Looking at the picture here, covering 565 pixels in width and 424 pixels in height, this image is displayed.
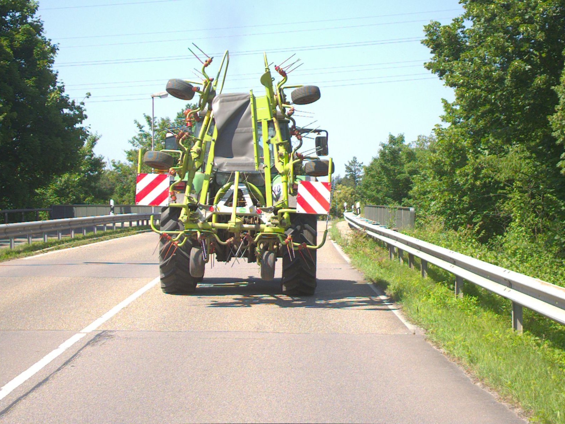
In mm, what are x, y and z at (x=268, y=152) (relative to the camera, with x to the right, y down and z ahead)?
(-169, -746, 15161)

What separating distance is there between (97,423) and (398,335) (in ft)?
19.1

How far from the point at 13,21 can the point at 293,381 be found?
41154 millimetres

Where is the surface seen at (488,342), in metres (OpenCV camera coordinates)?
(1.98, 1.24, 11.66)

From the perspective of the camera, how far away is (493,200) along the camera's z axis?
37.1m

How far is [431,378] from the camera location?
10.2 meters

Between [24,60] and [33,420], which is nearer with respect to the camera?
[33,420]

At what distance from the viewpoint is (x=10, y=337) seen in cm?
1248

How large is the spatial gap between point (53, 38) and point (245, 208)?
35.3 m

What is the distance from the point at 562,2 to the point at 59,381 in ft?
57.7

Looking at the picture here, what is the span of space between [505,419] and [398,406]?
835 mm

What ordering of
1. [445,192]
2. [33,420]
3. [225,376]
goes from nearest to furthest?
[33,420] → [225,376] → [445,192]

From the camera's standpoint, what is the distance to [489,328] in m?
12.9

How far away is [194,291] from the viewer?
17.4m

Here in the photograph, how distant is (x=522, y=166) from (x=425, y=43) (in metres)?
4.54

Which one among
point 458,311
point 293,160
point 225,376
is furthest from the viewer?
point 293,160

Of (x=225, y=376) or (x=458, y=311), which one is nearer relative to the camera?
(x=225, y=376)

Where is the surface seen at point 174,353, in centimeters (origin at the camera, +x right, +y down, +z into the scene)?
(-102, 133, 1144)

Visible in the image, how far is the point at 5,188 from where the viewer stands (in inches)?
1828

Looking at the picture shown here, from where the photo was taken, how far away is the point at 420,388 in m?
9.66

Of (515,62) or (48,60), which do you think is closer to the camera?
(515,62)

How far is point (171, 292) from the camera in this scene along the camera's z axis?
17358 millimetres

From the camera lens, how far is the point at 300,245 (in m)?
16.2
